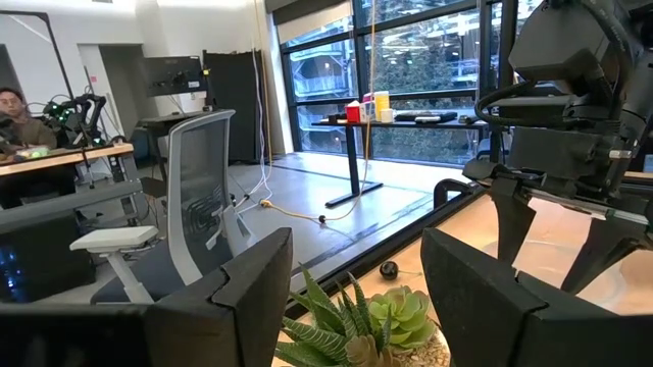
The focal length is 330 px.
Estimate how far from the lens point (241, 175) is. Measure in m.
Approximately 4.01 m.
Taking 1.9 m as the threshold, is point (425, 29) beyond it from the camera? (Y/N)
Y
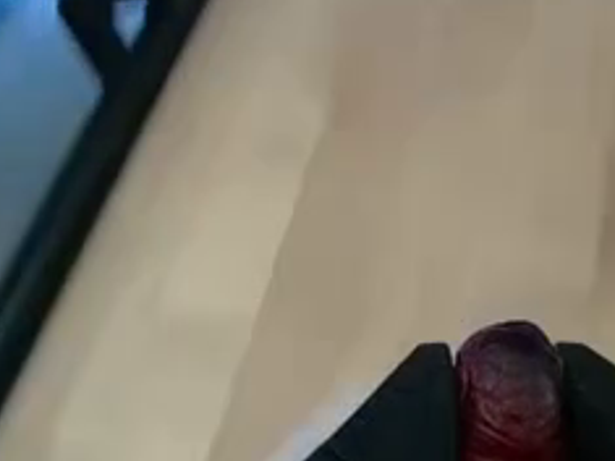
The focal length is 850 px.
Estimate how far from the lens point (613, 278) is. Measure in m.
Approximately 0.34 m.
Taking 3 m as the threshold, is point (3, 195) beyond it from the camera? (Y/N)
N
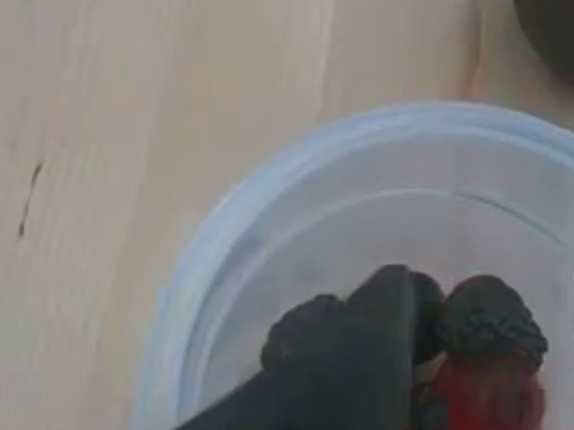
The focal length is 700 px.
Estimate how far from the lens point (396, 302) is. Measure in m.
Approximately 0.09 m.
Taking 0.11 m as the threshold, is point (183, 110) beyond it from the camera? (Y/N)
Y
